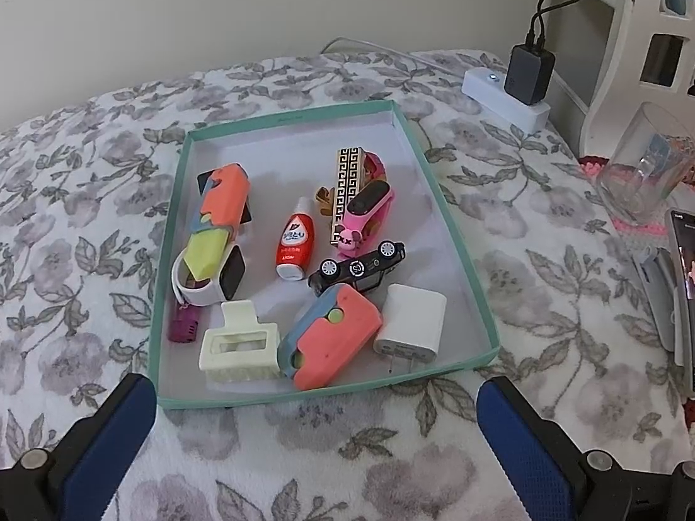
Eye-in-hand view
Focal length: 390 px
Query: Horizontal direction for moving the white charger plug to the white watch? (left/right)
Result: Left
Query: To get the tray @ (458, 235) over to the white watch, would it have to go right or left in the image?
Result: Left
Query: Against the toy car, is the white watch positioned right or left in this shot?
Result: Left
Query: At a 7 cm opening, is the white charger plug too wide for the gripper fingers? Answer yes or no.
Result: No
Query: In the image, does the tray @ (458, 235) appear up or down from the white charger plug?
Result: Up
